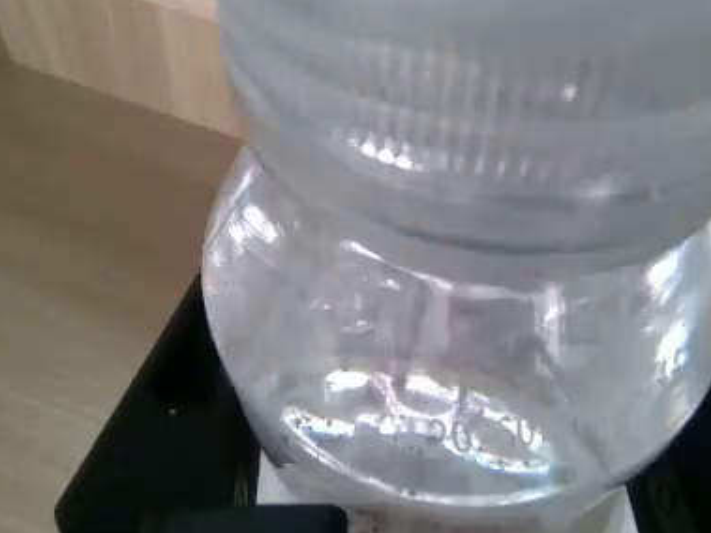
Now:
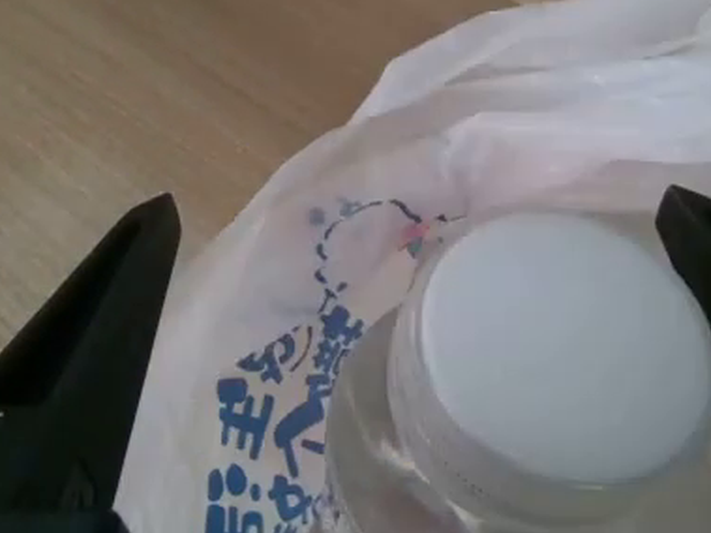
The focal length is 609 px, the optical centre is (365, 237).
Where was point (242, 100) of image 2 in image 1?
[127, 317]
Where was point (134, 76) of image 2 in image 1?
[32, 318]
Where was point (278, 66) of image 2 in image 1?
[148, 280]
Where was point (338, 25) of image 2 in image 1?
[187, 233]
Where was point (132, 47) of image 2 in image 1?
[23, 293]
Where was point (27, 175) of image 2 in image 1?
out of view
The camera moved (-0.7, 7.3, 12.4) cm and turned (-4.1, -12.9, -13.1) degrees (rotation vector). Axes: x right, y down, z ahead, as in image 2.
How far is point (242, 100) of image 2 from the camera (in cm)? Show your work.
In image 1: (127, 317)
Lens distortion: small
Without the rotation = (127, 317) rotated by (4.1, 12.9, 13.1) degrees = (268, 232)
Parallax in y = 232 - 100 = 132 px
Pixels from centre = 232 - 237 = -5 px
Depth = (focal length * move down - pixels from centre * move ahead) / parallax = (609 * 7.3 - (-5) * 12.4) / 132 = (4445.7 - (-62)) / 132 = 4507.7 / 132 = 34.1 cm
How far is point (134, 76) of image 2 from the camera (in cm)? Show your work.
In image 1: (32, 318)
Lens distortion: small
Without the rotation = (32, 318) rotated by (4.1, 12.9, 13.1) degrees = (189, 213)
Parallax in y = 213 - 76 = 137 px
Pixels from centre = 213 - 237 = -24 px
Depth = (focal length * move down - pixels from centre * move ahead) / parallax = (609 * 7.3 - (-24) * 12.4) / 137 = (4445.7 - (-297.6)) / 137 = 4743.3 / 137 = 34.6 cm
